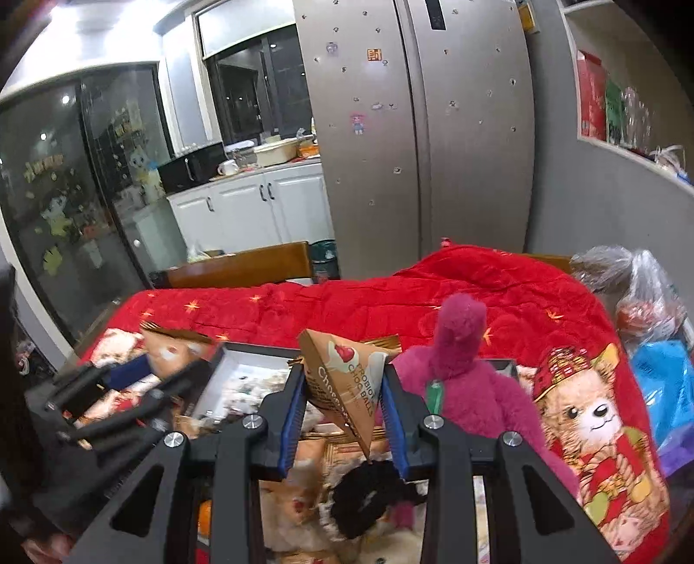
From the viewpoint, the magenta plush toy @ (460, 390) is farther than the black scrunchie @ (369, 495) by approximately 3 cm.
From the lens, the tray @ (243, 356) is about 28 cm away.
By my estimate, the spot at pixel (517, 213) is 97 cm from the camera.
The camera sees the spot at pixel (323, 170) at a depth of 104 cm.
Seen from the camera, the spot at pixel (542, 442) lies at a depth of 10 cm.
Seen from the camera, the spot at pixel (402, 167) lies at a depth of 98 cm.
